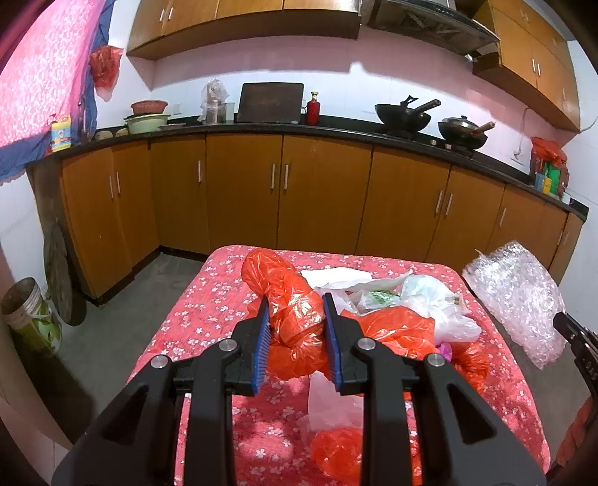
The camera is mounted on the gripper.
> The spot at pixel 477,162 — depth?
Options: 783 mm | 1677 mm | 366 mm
783 mm
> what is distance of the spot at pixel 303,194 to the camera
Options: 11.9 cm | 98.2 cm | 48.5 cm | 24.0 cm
98.2 cm
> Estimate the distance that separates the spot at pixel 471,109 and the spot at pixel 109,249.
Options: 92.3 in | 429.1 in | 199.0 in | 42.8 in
92.3 in
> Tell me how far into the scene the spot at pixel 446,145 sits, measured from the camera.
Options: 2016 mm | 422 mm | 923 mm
923 mm
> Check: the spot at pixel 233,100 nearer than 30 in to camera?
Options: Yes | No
No
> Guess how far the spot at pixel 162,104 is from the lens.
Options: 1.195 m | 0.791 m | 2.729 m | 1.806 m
1.195 m
